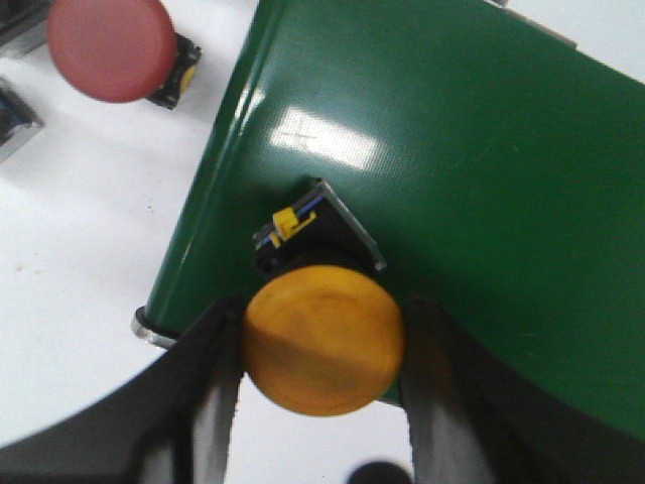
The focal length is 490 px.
the spot at 35,183-the spot at 333,238 closer to camera	The spot at 333,238.
the spot at 253,234 camera distance	17.6 centimetres.
the spot at 428,370 depth	10.4 centimetres.
